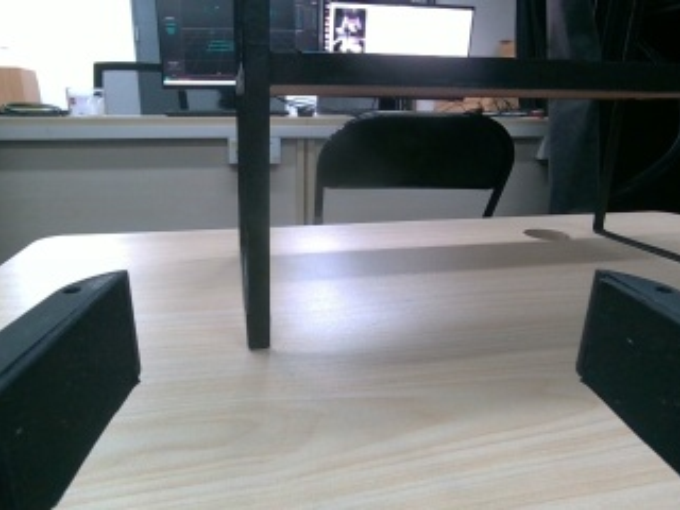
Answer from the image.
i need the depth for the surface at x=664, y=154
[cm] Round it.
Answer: ~141 centimetres
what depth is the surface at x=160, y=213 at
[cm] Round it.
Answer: ~146 centimetres
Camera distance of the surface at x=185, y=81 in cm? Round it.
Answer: ~173 centimetres
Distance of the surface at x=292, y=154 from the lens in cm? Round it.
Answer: ~158 centimetres
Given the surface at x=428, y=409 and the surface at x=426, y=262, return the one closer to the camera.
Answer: the surface at x=428, y=409
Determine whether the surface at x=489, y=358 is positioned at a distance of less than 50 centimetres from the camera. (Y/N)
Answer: Y
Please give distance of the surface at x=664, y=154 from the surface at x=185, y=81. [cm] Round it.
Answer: ~162 centimetres
